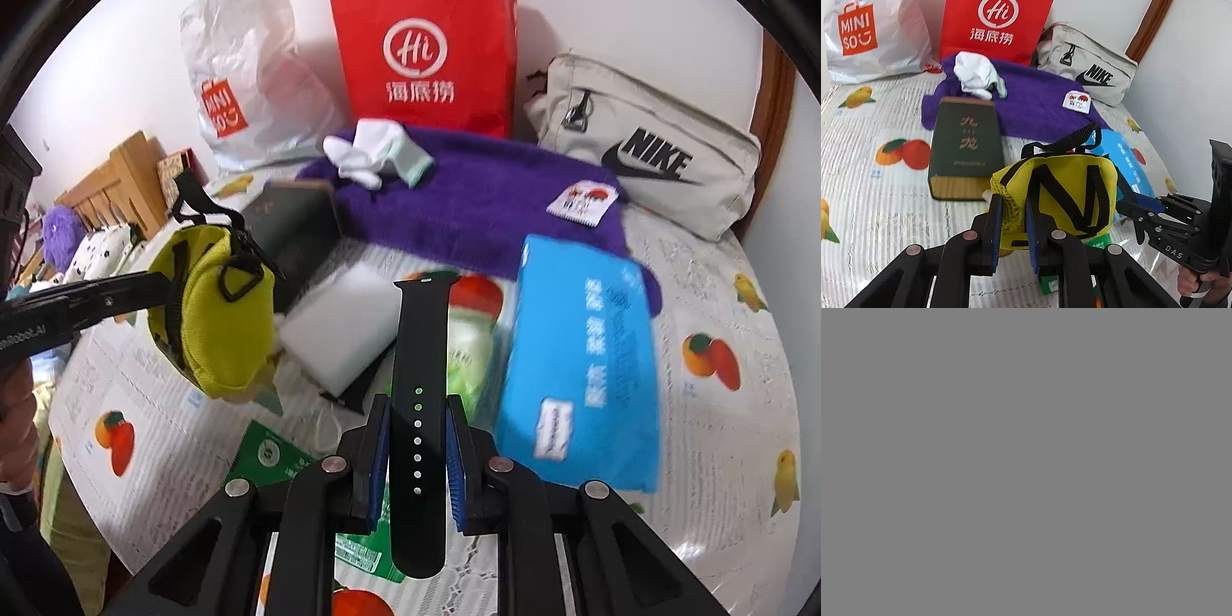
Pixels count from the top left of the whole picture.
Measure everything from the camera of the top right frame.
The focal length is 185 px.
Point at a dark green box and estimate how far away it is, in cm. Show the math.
Position in the image: (966, 151)
Edge pixels: (930, 147), (1003, 153)
Span in pixels = sqrt((1003 - 930)^2 + (153 - 147)^2) = 73 px
Actual span: about 7.7 cm
Depth = focal length * actual span / span in pixels = 185 * 7.7 / 73 = 19.5 cm
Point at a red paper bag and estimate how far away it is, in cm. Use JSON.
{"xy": [998, 13], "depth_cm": 30.8}
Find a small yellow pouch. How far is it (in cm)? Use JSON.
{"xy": [1063, 196], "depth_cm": 12.3}
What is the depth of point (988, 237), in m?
0.077
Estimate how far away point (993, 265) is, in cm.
6.5
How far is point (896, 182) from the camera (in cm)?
19.7
